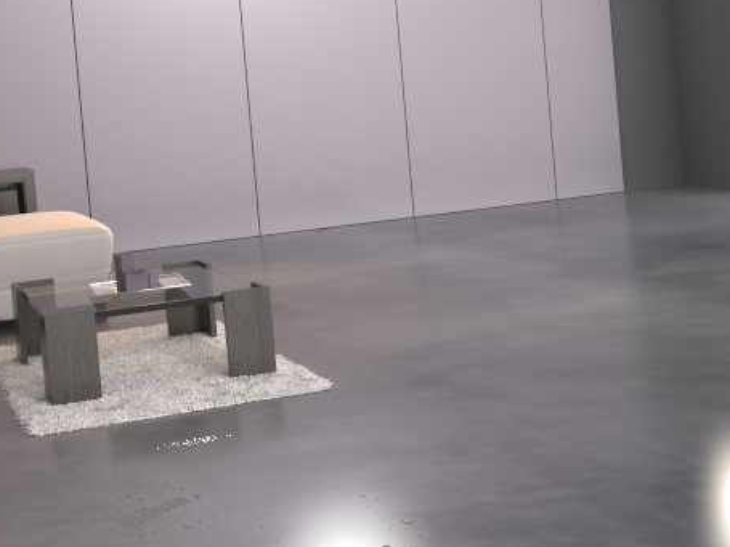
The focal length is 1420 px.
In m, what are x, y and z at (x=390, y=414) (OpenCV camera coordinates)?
(0.07, 0.38, 3.90)

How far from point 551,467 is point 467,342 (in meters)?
1.52

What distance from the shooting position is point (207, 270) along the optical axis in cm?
507

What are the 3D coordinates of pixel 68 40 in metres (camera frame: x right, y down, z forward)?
(-1.70, -1.33, 8.03)

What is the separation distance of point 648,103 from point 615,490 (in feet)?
21.8

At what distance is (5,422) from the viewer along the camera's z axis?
13.7 ft

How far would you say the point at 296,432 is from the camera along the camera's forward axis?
379cm

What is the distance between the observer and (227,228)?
8472 millimetres

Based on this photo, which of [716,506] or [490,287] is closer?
[716,506]

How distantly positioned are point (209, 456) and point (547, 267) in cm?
300

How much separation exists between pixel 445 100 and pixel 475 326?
401 cm

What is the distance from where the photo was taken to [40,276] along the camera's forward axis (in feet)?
18.8

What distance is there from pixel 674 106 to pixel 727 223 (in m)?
2.34

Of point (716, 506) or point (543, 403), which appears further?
point (543, 403)

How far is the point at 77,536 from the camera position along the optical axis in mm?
3069

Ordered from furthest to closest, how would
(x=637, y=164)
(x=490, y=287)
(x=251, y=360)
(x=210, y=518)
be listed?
(x=637, y=164)
(x=490, y=287)
(x=251, y=360)
(x=210, y=518)

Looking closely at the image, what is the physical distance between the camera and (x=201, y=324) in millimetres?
5333

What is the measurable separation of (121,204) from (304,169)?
44.6 inches

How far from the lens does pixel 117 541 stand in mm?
3015

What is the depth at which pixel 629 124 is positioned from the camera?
30.7 feet

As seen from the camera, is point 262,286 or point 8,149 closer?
point 262,286

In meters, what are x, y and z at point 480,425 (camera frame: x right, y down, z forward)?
(0.29, 0.38, 3.70)

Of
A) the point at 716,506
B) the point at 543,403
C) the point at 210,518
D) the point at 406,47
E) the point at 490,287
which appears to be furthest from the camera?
the point at 406,47
